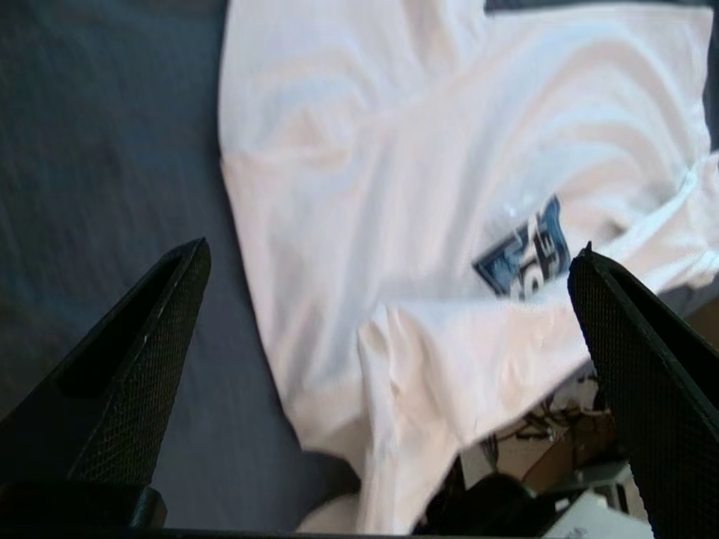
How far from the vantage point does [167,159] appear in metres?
0.229

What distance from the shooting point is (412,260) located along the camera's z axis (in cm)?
31.6

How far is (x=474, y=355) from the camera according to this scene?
317 millimetres

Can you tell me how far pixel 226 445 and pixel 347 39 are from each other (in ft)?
0.782

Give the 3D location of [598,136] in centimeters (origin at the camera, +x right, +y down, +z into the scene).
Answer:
(21.3, -11.9, 43.9)

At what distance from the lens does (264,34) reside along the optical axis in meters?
0.253

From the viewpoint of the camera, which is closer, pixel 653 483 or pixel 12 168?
pixel 653 483

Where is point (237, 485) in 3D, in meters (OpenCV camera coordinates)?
(-0.068, 0.120, 0.266)

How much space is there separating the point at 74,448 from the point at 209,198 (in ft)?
0.610

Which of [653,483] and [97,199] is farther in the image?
[97,199]

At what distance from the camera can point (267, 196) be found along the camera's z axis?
25.2 centimetres

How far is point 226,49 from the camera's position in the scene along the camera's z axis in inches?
9.53

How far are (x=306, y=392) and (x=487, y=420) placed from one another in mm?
176

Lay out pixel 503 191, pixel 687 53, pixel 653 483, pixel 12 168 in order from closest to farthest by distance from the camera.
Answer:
1. pixel 653 483
2. pixel 12 168
3. pixel 503 191
4. pixel 687 53

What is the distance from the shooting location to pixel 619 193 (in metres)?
0.463

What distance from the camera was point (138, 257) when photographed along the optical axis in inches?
8.86

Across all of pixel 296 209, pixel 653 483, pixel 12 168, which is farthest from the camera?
pixel 296 209

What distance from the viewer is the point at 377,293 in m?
0.290

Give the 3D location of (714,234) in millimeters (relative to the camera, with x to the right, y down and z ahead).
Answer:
(413, -40, 569)

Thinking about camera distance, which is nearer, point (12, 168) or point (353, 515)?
point (12, 168)

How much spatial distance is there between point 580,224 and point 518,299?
0.368 ft

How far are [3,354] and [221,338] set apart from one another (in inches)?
3.91

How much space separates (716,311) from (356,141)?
145.9cm
